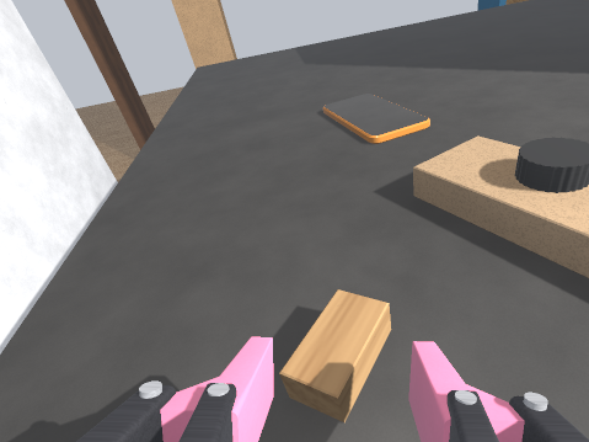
closer_to_gripper the phone at (375, 118) vs the block at (337, 353): the block
fingertip plane to point (432, 270): 89 millimetres
point (483, 346) left/right from fingers: right: 61 millimetres
point (432, 270) lateral position vs fingertips: right: 49 millimetres
the cap at (556, 164) alignment move from the tool axis: right: 113 millimetres; up: 68 millimetres
